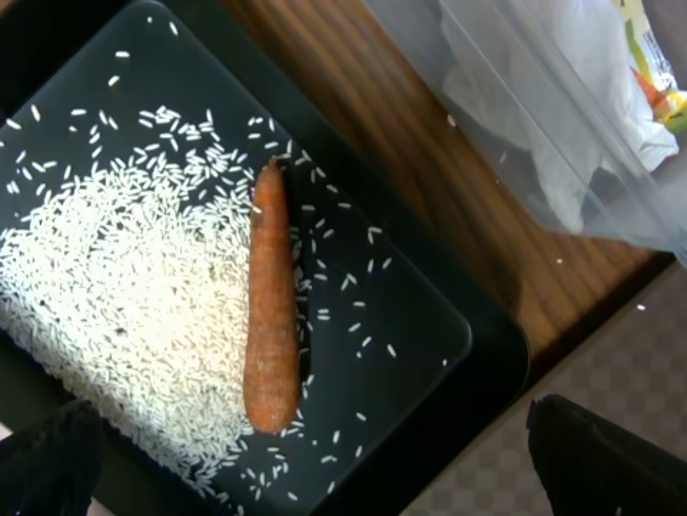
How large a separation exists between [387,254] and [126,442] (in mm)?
165

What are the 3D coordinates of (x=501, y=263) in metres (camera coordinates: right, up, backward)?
(0.087, -0.003, -0.264)

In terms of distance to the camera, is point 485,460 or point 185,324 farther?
point 485,460

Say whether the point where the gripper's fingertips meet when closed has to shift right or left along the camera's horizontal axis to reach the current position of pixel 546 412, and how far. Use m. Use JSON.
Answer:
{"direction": "right", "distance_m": 0.047}

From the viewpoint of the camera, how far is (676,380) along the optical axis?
0.288 m

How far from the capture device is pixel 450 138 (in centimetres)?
25.3

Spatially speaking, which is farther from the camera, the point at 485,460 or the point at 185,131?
the point at 485,460

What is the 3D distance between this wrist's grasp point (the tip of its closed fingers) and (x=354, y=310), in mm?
152

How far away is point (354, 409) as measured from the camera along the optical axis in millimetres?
252

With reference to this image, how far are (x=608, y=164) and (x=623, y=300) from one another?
142 millimetres

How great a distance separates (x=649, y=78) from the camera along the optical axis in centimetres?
25.9

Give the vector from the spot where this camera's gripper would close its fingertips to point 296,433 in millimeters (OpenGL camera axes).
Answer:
(-18, -60, -152)

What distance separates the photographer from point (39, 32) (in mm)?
187

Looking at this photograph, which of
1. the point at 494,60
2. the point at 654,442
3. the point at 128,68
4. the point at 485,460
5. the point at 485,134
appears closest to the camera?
the point at 494,60

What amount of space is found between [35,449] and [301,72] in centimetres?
20.9

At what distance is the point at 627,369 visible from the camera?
0.923 feet

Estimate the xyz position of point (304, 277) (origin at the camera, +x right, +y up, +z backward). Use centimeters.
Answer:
(-2.1, -1.0, -24.0)

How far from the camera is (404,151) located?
0.817ft

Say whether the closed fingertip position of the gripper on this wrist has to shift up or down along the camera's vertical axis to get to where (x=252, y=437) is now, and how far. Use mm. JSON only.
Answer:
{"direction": "down", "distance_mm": 61}

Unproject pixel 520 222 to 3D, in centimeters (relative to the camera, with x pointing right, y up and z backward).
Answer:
(9.8, 2.0, -26.5)

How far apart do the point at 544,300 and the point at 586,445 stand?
204mm

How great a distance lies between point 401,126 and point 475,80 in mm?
48

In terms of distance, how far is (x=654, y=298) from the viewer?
281mm

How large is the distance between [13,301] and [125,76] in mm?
122

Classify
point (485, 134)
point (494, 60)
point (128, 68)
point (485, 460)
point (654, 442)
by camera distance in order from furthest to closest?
point (654, 442), point (485, 460), point (485, 134), point (128, 68), point (494, 60)

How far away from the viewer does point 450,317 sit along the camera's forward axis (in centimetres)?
25.8
